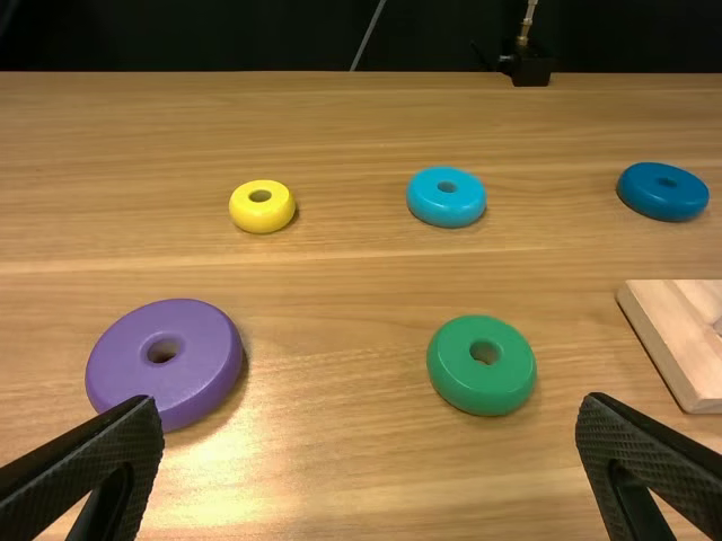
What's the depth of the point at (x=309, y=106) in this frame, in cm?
48.4 centimeters

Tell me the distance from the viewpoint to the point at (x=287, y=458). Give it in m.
0.207 meters

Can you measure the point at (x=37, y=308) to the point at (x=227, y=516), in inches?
7.2 inches

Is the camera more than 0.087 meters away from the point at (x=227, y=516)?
yes

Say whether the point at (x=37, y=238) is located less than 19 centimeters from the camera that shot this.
no

